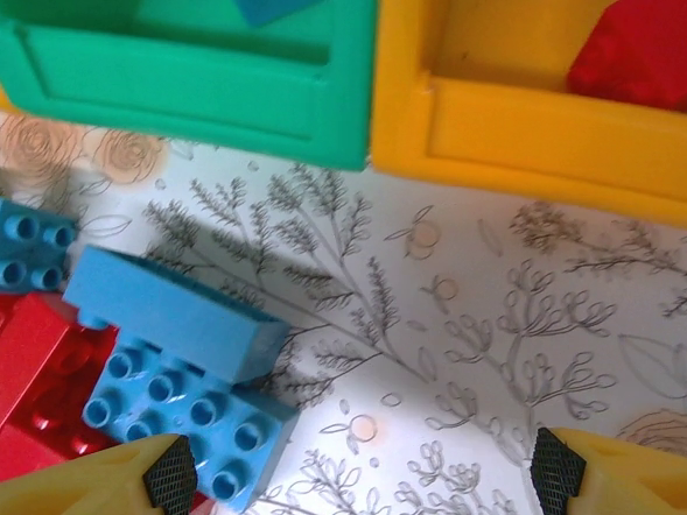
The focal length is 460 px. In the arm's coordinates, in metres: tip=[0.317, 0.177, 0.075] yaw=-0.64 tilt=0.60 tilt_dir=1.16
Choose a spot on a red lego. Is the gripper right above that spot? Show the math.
Red lego: at (656, 53)
Where the gripper would land: (390, 410)
Offset right in the picture: about 0.076 m
Offset up in the picture: about 0.097 m
Picture right, in the arm's axes = (cos(yaw), sin(yaw)) = (cos(-0.64), sin(-0.64)) = (0.802, -0.597)
Picture up, in the arm's axes = (-sin(yaw), cos(yaw)) = (0.597, 0.802)
Move = offset right * picture right + offset up * picture up = 0.076 * (0.802, -0.597) + 0.097 * (0.597, 0.802) = (0.119, 0.032) m
Target = tip + move = (0.317, 0.177) + (0.119, 0.032) = (0.436, 0.209) m
Distance to move = sqrt(0.119^2 + 0.032^2) = 0.123 m
Lined up (within 0.02 m)? 0.123 >= 0.02, so no
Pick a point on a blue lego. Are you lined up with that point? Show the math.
Blue lego: at (208, 329)
Where the gripper would land: (390, 410)
Offset right in the picture: about -0.050 m
Offset up in the picture: about 0.027 m
Picture right, in the arm's axes = (cos(yaw), sin(yaw)) = (cos(-0.64), sin(-0.64)) = (0.802, -0.597)
Picture up, in the arm's axes = (-sin(yaw), cos(yaw)) = (0.597, 0.802)
Move = offset right * picture right + offset up * picture up = -0.050 * (0.802, -0.597) + 0.027 * (0.597, 0.802) = (-0.024, 0.052) m
Target = tip + move = (0.317, 0.177) + (-0.024, 0.052) = (0.293, 0.229) m
Distance to move = sqrt((-0.024)^2 + 0.052^2) = 0.057 m
Lined up (within 0.02 m)? 0.057 >= 0.02, so no
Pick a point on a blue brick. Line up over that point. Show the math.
Blue brick: at (146, 395)
Where the gripper would land: (390, 410)
Offset right in the picture: about -0.074 m
Offset up in the picture: about 0.007 m
Picture right, in the arm's axes = (cos(yaw), sin(yaw)) = (cos(-0.64), sin(-0.64)) = (0.802, -0.597)
Picture up, in the arm's axes = (-sin(yaw), cos(yaw)) = (0.597, 0.802)
Move = offset right * picture right + offset up * picture up = -0.074 * (0.802, -0.597) + 0.007 * (0.597, 0.802) = (-0.055, 0.050) m
Target = tip + move = (0.317, 0.177) + (-0.055, 0.050) = (0.262, 0.227) m
Distance to move = sqrt((-0.055)^2 + 0.050^2) = 0.074 m
Lined up to begin with (within 0.02 m)? 0.074 >= 0.02, so no
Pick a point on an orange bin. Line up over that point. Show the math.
Orange bin: at (475, 110)
Where the gripper would land: (390, 410)
Offset right in the picture: about 0.027 m
Offset up in the picture: about 0.080 m
Picture right, in the arm's axes = (cos(yaw), sin(yaw)) = (cos(-0.64), sin(-0.64)) = (0.802, -0.597)
Picture up, in the arm's axes = (-sin(yaw), cos(yaw)) = (0.597, 0.802)
Move = offset right * picture right + offset up * picture up = 0.027 * (0.802, -0.597) + 0.080 * (0.597, 0.802) = (0.069, 0.048) m
Target = tip + move = (0.317, 0.177) + (0.069, 0.048) = (0.386, 0.225) m
Distance to move = sqrt(0.069^2 + 0.048^2) = 0.084 m
Lined up to begin with (within 0.02 m)? 0.084 >= 0.02, so no
